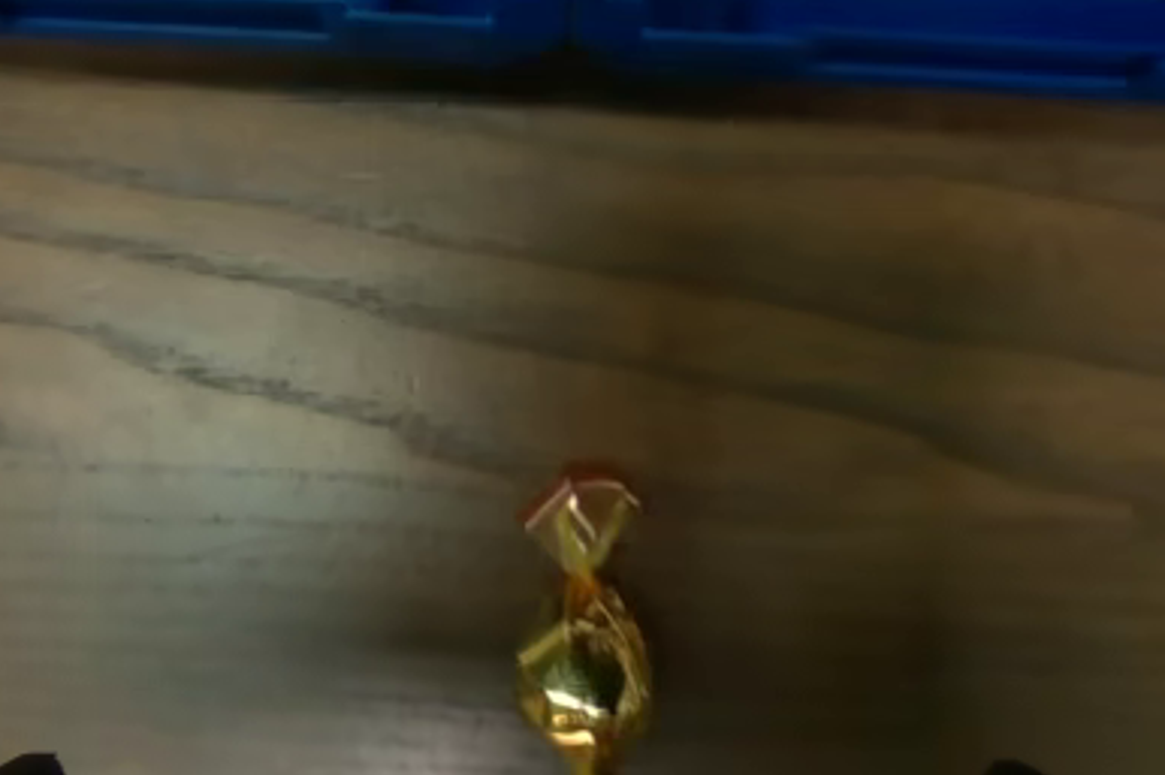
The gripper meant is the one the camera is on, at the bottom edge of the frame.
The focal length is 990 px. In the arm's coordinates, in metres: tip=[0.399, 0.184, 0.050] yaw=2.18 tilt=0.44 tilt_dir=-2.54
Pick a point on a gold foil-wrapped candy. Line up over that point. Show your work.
Gold foil-wrapped candy: at (584, 658)
Spot straight below the gripper: (532, 635)
Error right in the image: about 0.009 m
Error up in the image: about -0.004 m
Image right, in the arm's axes = (cos(yaw), sin(yaw)) = (cos(2.18), sin(2.18)) = (-0.572, 0.820)
Image up, in the arm's axes = (-sin(yaw), cos(yaw)) = (-0.820, -0.572)
Move = error right * image right + error up * image up = 0.009 * (-0.572, 0.820) + (-0.004) * (-0.820, -0.572) = (-0.002, 0.010) m
New position = tip + move = (0.399, 0.184) + (-0.002, 0.010) = (0.397, 0.194) m
Distance to move = sqrt((-0.002)^2 + 0.010^2) = 0.010 m
Already lined up (within 0.02 m)? 0.010 < 0.02, so yes
